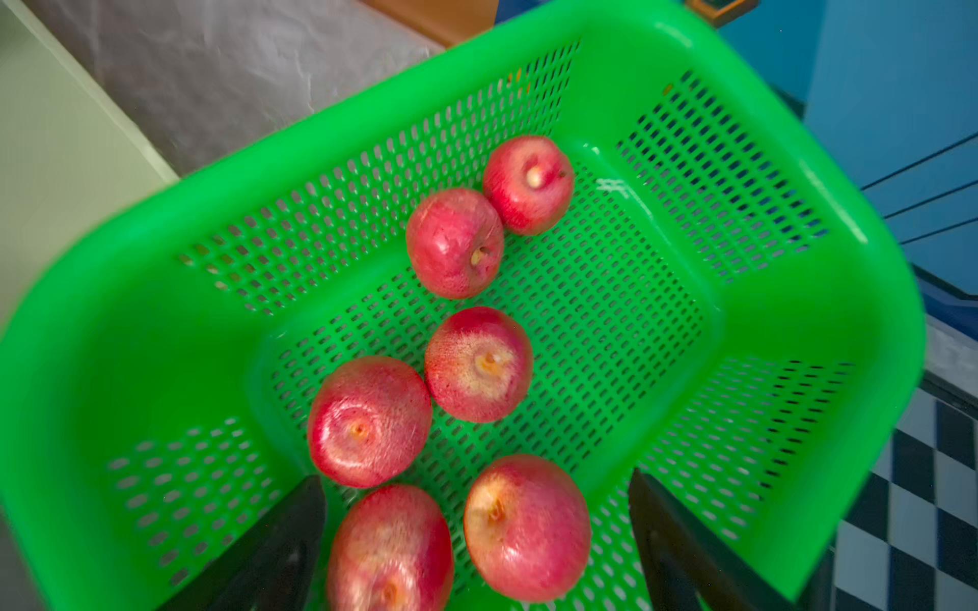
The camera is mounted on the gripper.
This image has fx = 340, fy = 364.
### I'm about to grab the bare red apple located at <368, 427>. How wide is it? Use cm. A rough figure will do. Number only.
6

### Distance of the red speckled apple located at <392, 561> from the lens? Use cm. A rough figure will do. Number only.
15

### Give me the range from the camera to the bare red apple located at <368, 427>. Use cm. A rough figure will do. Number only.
16

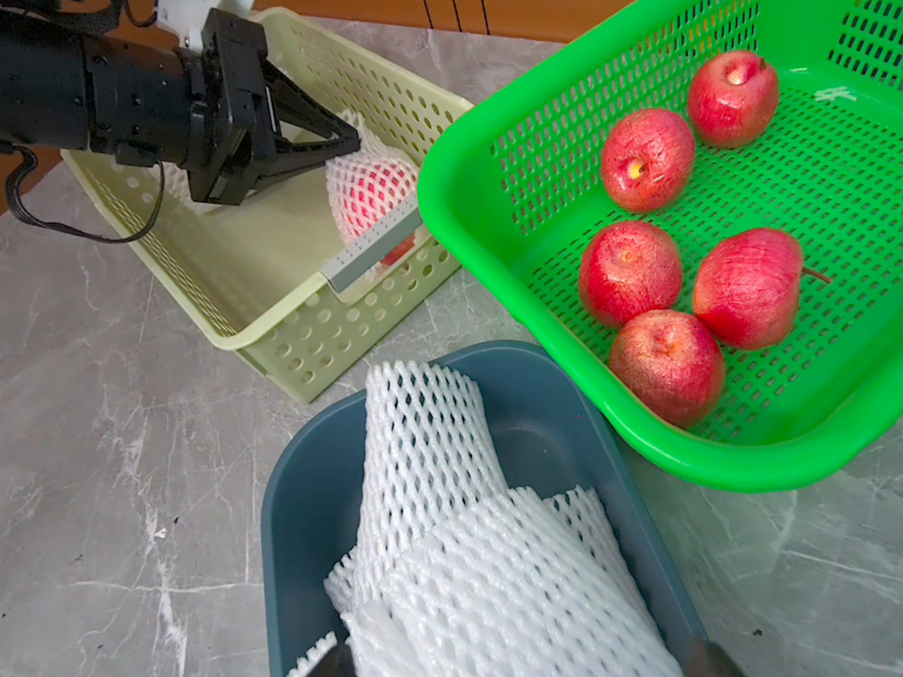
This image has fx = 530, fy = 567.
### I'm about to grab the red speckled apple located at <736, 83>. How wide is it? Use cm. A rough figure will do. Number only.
6

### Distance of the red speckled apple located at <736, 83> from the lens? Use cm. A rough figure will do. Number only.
37

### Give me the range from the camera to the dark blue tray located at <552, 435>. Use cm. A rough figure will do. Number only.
31

